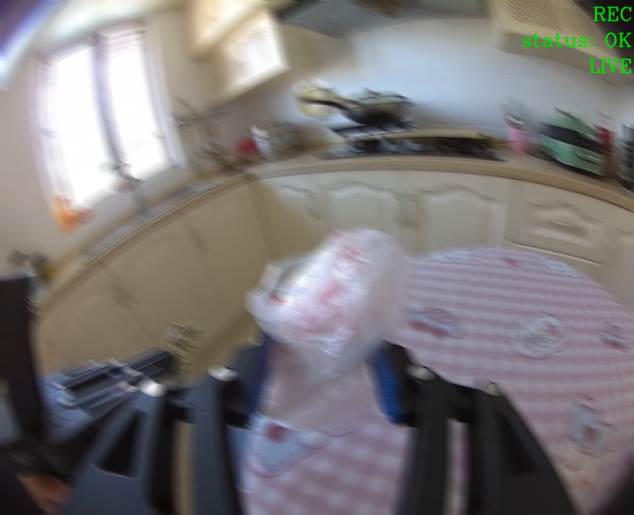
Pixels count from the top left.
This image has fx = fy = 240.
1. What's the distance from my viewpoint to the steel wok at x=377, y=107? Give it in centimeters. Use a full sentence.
In camera coordinates, the steel wok at x=377, y=107 has a depth of 87.5 cm.
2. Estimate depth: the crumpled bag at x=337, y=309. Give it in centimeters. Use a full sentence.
Along the camera's viewing axis, the crumpled bag at x=337, y=309 is 10.0 cm out.
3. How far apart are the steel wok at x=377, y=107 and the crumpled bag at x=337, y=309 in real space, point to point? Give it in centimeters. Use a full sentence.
The segment joining the steel wok at x=377, y=107 and the crumpled bag at x=337, y=309 has a length of 107.0 cm.
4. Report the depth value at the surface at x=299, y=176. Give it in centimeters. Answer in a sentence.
The distance between the camera and the surface at x=299, y=176 comes out to 104.7 cm.
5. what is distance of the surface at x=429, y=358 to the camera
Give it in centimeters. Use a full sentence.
The surface at x=429, y=358 lies at roughly 23.0 cm from the camera.
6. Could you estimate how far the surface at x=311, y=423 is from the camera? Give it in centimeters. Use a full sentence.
The distance between the lens and the surface at x=311, y=423 is 11.5 cm.
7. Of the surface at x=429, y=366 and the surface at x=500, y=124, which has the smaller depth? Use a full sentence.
Between the surface at x=429, y=366 and the surface at x=500, y=124, the one more in the foreground is the surface at x=429, y=366.
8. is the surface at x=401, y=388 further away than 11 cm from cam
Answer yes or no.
No.
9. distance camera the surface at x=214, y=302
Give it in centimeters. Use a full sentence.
Measured from the camera, the surface at x=214, y=302 is 119.6 cm away.
